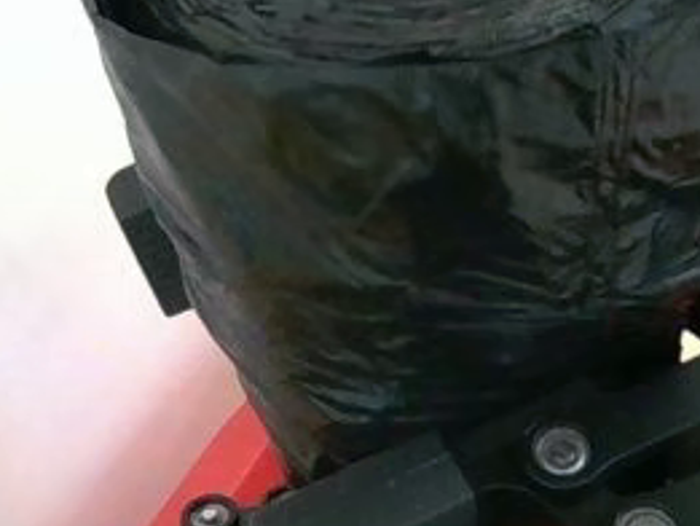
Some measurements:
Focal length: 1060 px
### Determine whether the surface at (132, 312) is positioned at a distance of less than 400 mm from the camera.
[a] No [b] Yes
b

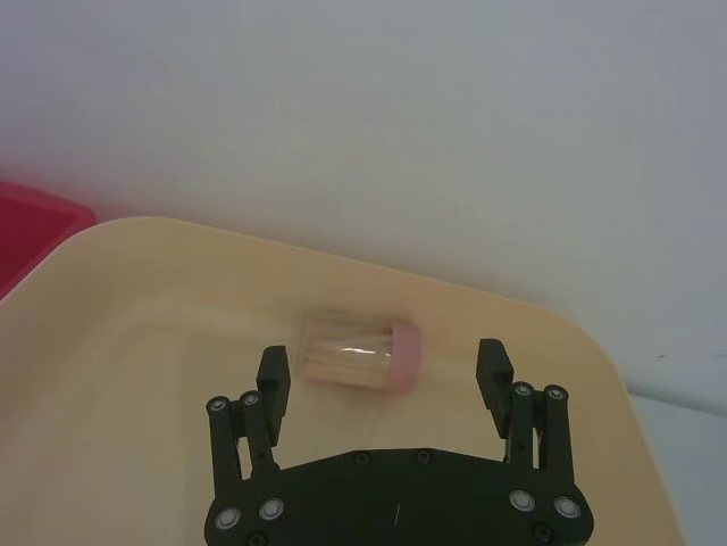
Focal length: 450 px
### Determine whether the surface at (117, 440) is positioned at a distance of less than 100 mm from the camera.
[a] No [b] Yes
a

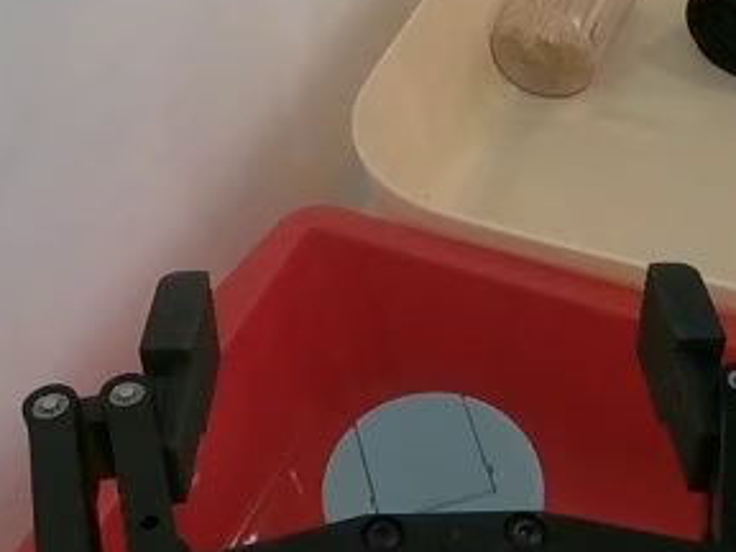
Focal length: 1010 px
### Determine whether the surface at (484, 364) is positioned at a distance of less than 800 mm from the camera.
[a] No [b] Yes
b

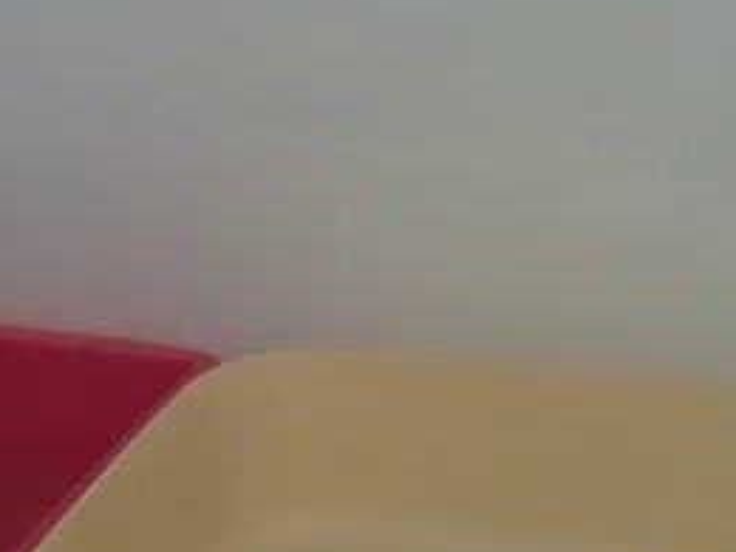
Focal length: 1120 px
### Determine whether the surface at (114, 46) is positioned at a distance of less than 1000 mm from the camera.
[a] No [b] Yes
b

